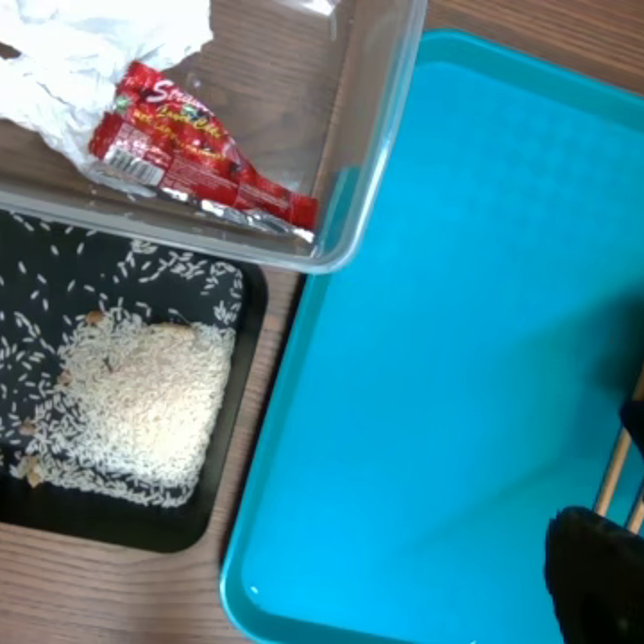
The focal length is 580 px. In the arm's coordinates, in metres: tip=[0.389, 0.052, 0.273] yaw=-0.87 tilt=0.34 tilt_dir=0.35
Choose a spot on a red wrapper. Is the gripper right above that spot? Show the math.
Red wrapper: at (165, 144)
Spot straight below the gripper: (218, 316)
Offset right in the image: about -0.030 m
Offset up in the image: about 0.100 m
Image right, in the arm's axes = (cos(yaw), sin(yaw)) = (cos(-0.87), sin(-0.87)) = (0.645, -0.764)
Image up, in the arm's axes = (-sin(yaw), cos(yaw)) = (0.764, 0.645)
Move = offset right * image right + offset up * image up = -0.030 * (0.645, -0.764) + 0.100 * (0.764, 0.645) = (0.057, 0.087) m
Goal = tip + move = (0.389, 0.052) + (0.057, 0.087) = (0.446, 0.139) m
Length of the move = sqrt(0.057^2 + 0.087^2) = 0.104 m
Lined up (within 0.02 m)? 0.104 >= 0.02, so no
